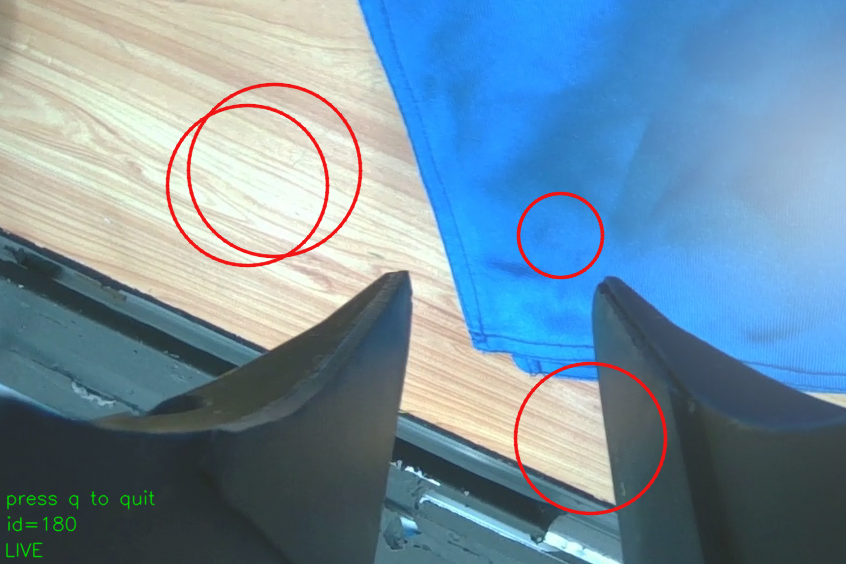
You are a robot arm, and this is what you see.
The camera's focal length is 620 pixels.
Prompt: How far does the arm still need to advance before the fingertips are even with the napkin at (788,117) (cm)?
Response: Looks like 1.2cm.

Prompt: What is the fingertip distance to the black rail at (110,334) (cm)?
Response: 23.7cm away.

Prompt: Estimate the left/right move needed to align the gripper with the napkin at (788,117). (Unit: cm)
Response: Estimate: 5.8cm to the right.

